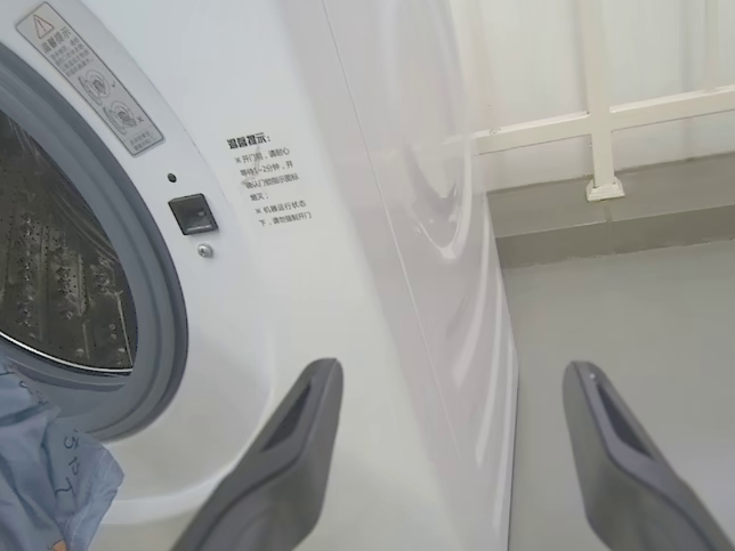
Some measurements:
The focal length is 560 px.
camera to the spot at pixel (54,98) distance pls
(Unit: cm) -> Maybe 33.1 centimetres.
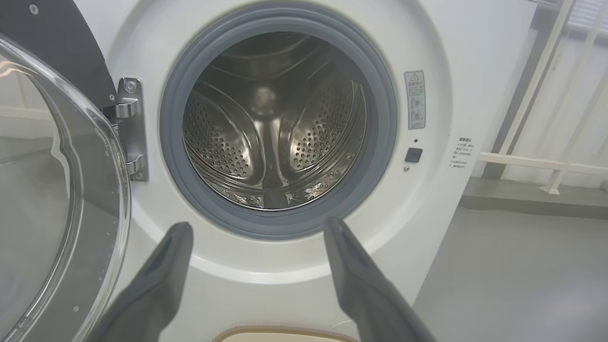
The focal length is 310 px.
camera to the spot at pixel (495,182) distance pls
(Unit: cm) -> Maybe 168.4 centimetres.
